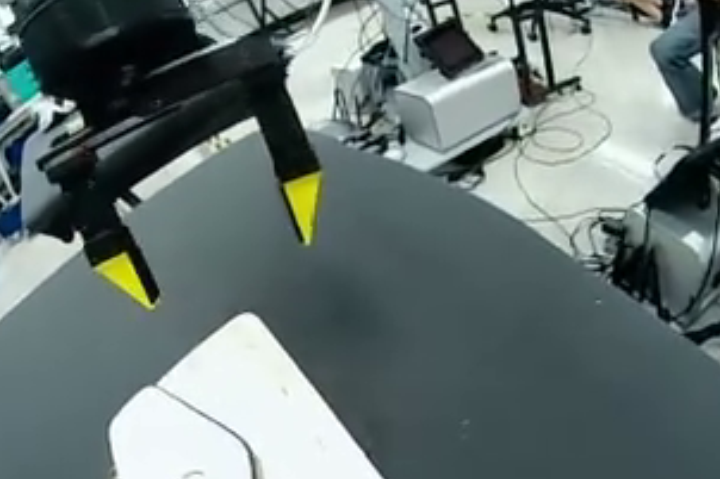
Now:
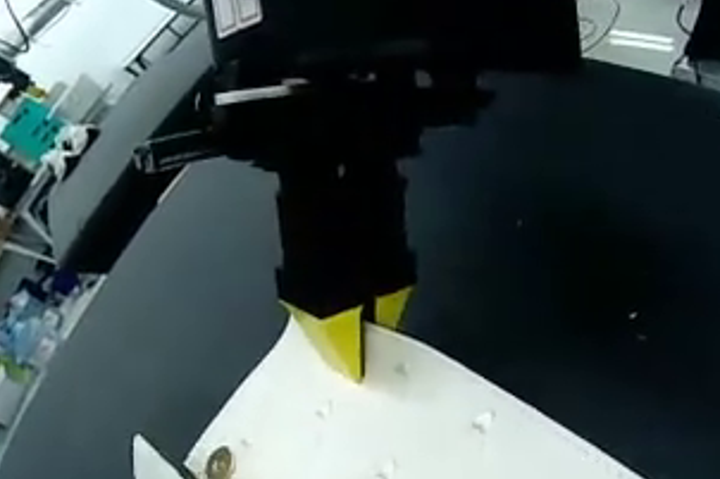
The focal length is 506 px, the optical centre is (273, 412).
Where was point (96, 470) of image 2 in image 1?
[37, 425]
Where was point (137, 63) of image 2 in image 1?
hidden
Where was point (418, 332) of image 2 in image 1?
[322, 394]
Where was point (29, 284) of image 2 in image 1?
out of view
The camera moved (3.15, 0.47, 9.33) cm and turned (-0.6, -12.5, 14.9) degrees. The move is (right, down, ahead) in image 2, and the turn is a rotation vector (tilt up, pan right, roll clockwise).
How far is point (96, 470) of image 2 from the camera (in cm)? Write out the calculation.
Match in image 1: (37, 425)
Lens distortion: too large to triangulate
Depth by eye ≈ 41.1 cm
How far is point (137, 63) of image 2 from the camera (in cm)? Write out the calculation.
Match in image 1: hidden, so can't triangulate
Depth by eye ≈ 355.8 cm
